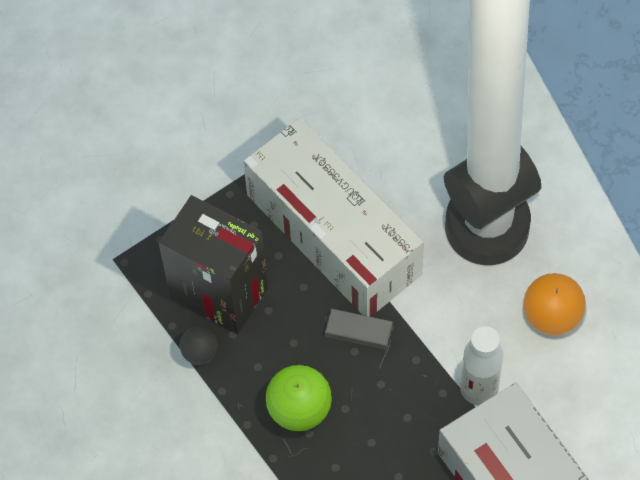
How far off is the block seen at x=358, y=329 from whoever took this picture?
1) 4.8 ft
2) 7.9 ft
2
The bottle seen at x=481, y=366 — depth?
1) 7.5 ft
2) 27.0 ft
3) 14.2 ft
1
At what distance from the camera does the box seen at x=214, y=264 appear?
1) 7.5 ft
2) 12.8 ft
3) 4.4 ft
1
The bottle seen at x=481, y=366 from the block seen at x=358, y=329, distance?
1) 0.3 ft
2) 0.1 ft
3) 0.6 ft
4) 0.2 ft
3
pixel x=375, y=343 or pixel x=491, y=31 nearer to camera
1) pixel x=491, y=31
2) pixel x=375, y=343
1
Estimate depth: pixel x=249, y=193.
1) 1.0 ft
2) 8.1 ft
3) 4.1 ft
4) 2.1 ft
2
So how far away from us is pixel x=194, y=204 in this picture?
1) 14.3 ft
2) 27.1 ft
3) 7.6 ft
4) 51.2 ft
3
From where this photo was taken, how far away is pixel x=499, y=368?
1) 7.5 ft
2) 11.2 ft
1
